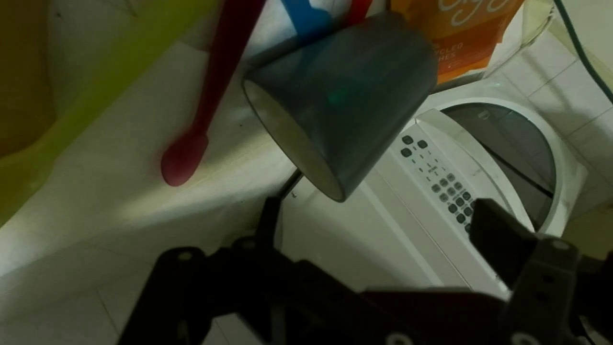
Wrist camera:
depth to point (25, 267): 23.7 cm
point (444, 92) / point (102, 133) distance: 45.0 cm
farther-by point (444, 92) vs point (425, 160): 13.5 cm
direct distance point (25, 267)–point (152, 179): 10.2 cm
point (369, 152) → point (425, 160) length: 19.7 cm
farthest of point (152, 179) and point (274, 87): point (152, 179)
point (369, 152) z distance from camera: 19.0 cm
